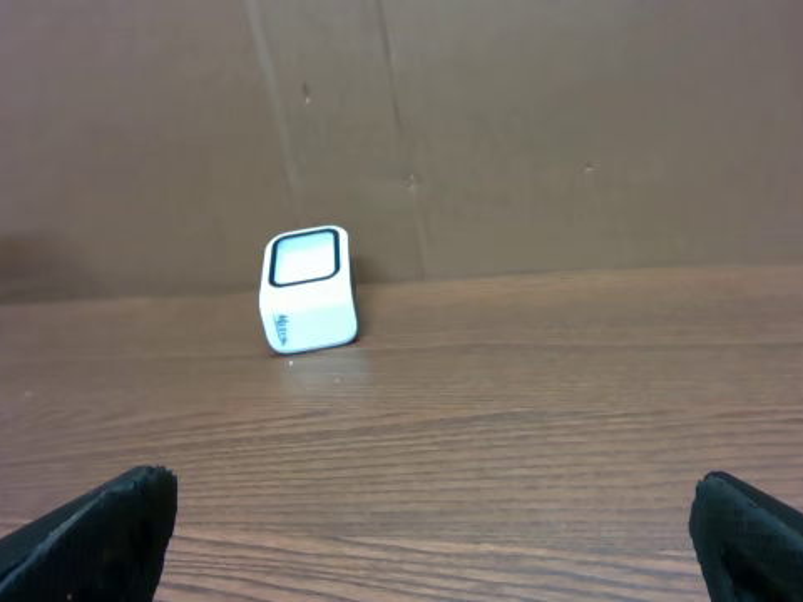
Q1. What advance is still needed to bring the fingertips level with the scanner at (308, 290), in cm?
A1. For the fingertips to be even with the scanner at (308, 290), the arm must advance 39.9 cm.

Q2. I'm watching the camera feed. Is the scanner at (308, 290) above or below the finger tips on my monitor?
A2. The scanner at (308, 290) appears above the finger tips in the frame.

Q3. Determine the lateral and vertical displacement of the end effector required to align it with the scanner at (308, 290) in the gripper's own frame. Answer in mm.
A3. To line the gripper up with the scanner at (308, 290) in its own frame, it should move 123 mm left and 135 mm down.

